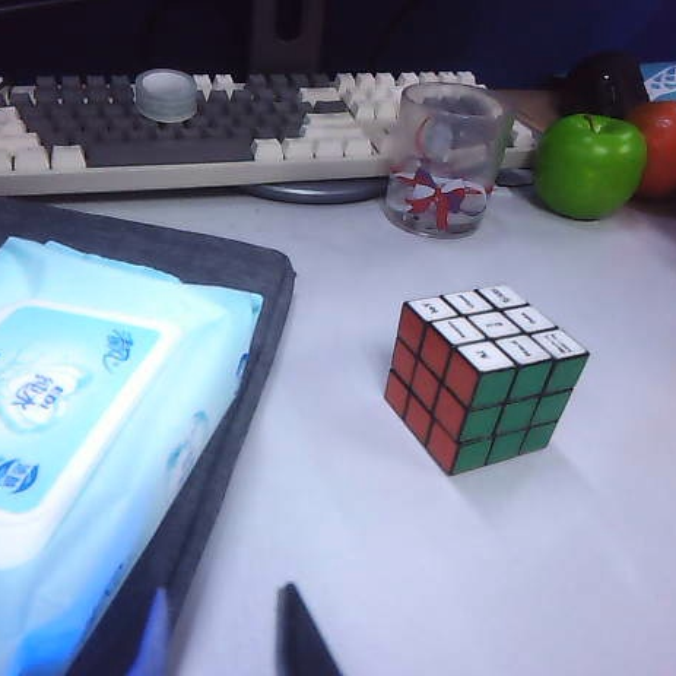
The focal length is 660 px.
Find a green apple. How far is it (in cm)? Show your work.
Location: (592, 156)
Endpoints: (581, 218), (598, 115)
Apparent size = √((598 - 581)² + (218 - 115)²) = 104 px
Real size ≈ 7.9 cm
Distance = focal length × real size / apparent size = 660 × 7.9 / 104 = 50.1 cm
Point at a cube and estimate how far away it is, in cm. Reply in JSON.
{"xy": [485, 373], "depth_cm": 26.4}
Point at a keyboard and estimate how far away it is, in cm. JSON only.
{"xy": [70, 135], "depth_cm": 48.5}
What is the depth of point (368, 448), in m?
0.31
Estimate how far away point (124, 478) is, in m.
0.20
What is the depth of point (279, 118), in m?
0.53
